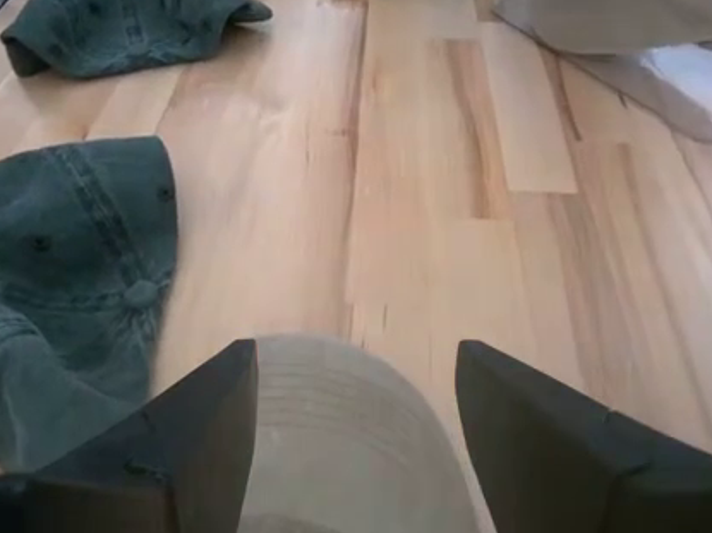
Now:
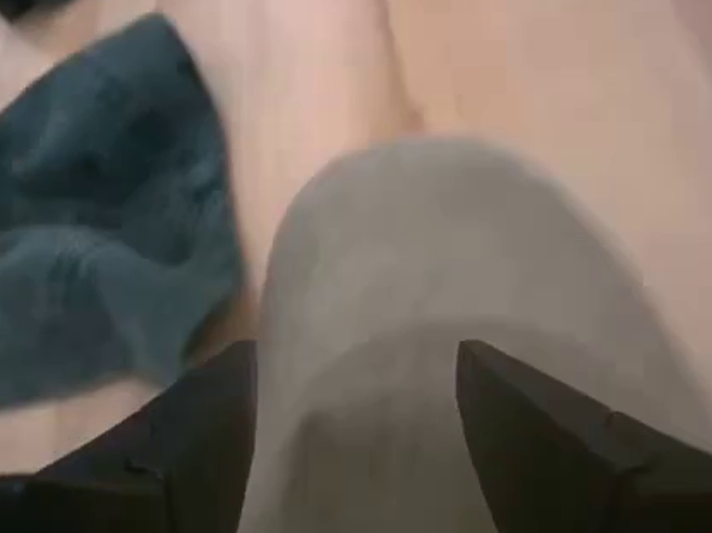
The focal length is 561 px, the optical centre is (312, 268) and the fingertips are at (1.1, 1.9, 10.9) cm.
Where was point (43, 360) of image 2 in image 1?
out of view
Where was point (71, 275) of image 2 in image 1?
out of view
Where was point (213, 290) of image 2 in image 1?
[113, 410]
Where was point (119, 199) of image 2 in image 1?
[55, 285]
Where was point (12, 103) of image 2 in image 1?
out of view
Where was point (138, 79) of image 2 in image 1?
[118, 189]
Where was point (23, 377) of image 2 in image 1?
out of view
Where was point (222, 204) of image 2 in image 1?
[151, 325]
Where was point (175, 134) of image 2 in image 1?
[132, 245]
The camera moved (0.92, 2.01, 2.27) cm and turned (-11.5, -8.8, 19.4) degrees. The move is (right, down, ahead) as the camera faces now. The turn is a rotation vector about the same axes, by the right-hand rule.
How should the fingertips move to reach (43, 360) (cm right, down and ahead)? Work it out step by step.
Same point in image 1: out of view, so can't triangulate
Depth by eye ≈ 24.3 cm
Right of the camera = (x - centre x) × depth / focal length = (43 - 312) × 24.3 / 561 = -11.7 cm
Down from the camera = (y - centre y) × depth / focal length = (360 - 268) × 24.3 / 561 = 4.0 cm
From the fingertips = (right, down, depth) - fingertips = (-11.7, 4.0, 24.3) - (1.1, 1.9, 10.9) = (-12.8, 2.1, 13.4) cm
Between the fingers? no
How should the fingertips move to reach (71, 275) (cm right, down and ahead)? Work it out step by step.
Same point in image 1: out of view, so can't triangulate
Depth by eye ≈ 21.2 cm
Right of the camera = (x - centre x) × depth / focal length = (71 - 312) × 21.2 / 561 = -9.1 cm
Down from the camera = (y - centre y) × depth / focal length = (275 - 268) × 21.2 / 561 = 0.3 cm
From the fingertips = (right, down, depth) - fingertips = (-9.1, 0.3, 21.2) - (1.1, 1.9, 10.9) = (-10.2, -1.6, 10.3) cm
Between the fingers? no
